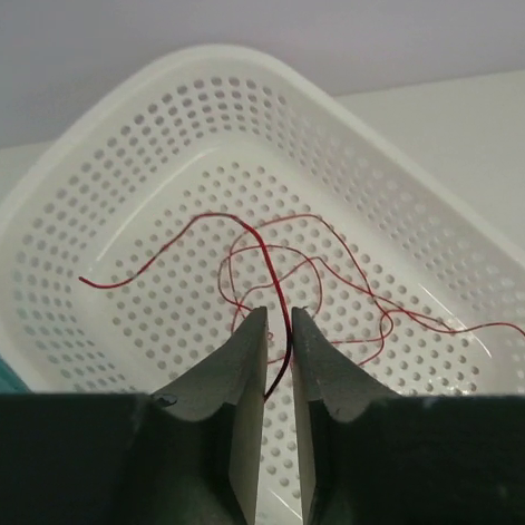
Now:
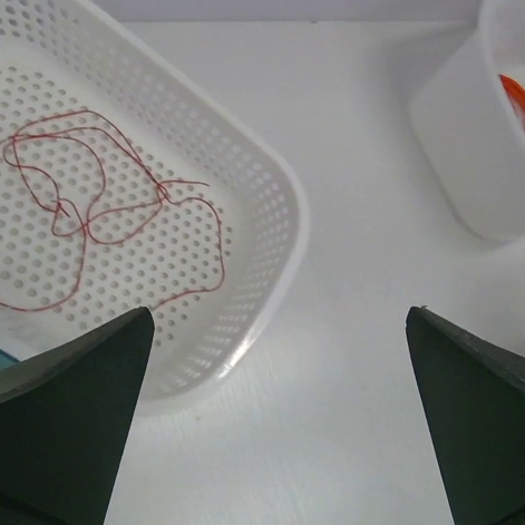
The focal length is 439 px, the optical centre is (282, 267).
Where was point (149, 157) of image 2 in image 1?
[379, 270]
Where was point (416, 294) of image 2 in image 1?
out of view
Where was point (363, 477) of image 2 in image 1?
out of view
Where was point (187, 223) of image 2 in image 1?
[420, 359]
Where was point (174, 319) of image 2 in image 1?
hidden
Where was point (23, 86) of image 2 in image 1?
[245, 184]
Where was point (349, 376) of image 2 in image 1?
out of view
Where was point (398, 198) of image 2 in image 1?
out of view
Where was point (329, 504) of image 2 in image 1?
out of view
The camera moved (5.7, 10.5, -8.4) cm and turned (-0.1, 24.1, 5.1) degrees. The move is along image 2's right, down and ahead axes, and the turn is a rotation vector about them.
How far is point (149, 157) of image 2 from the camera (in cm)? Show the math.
Same point in image 1: (379, 270)
Lens distortion: small
With the camera's turn undone = (379, 270) rotated by (0.1, -24.1, -5.1) degrees = (192, 269)
Parallax in y = 269 - 157 = 112 px
Pixels from centre = 269 - 267 = 2 px
Depth = (focal length × move down - pixels from centre × move ahead) / parallax = (439 × 10.5 - 2 × (-8.4)) / 112 = (4609.5 - (-16.8)) / 112 = 4626.3 / 112 = 41.3 cm
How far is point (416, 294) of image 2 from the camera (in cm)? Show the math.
Same point in image 1: out of view, so can't triangulate
Depth by eye ≈ 50.5 cm
